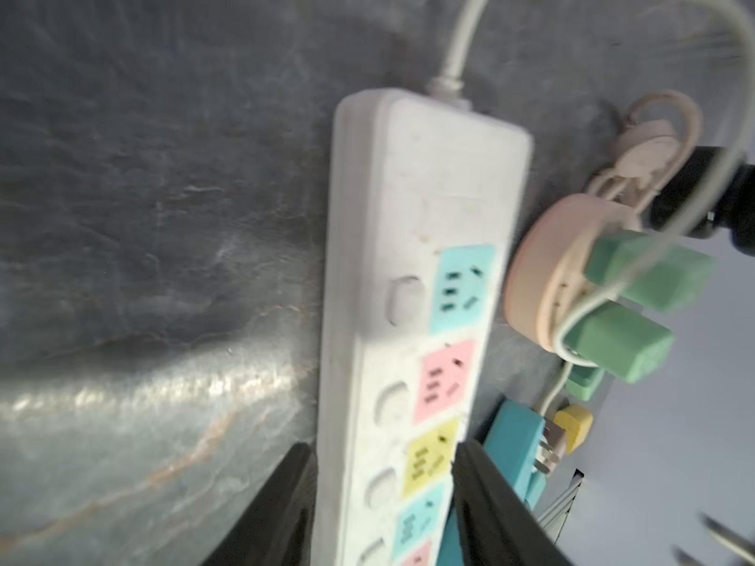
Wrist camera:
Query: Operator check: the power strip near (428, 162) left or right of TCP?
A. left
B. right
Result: B
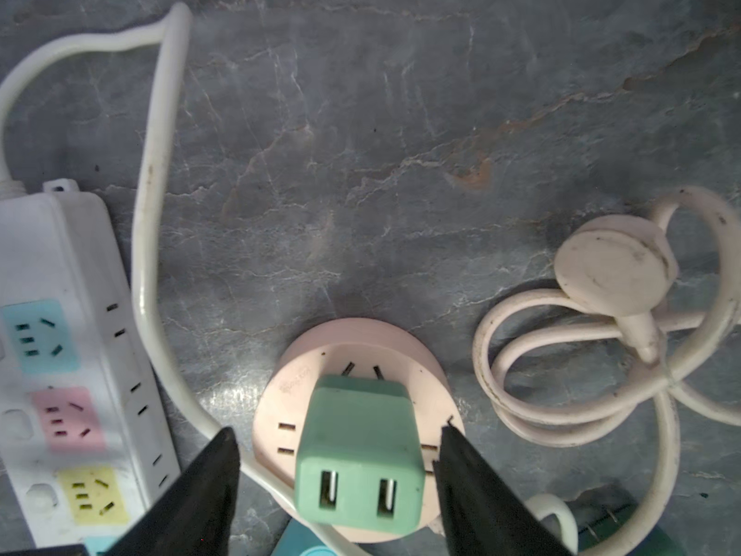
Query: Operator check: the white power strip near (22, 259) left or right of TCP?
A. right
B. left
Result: B
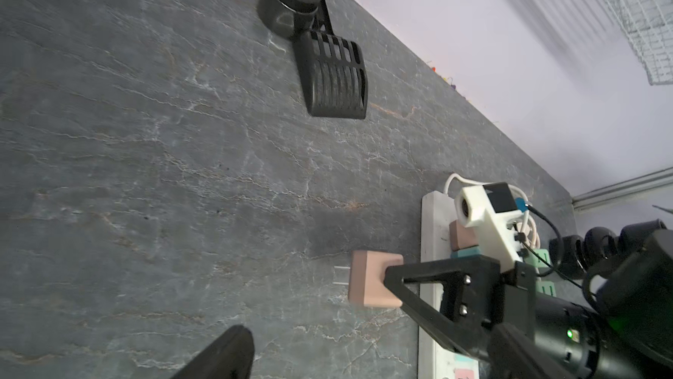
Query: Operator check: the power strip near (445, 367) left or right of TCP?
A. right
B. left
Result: A
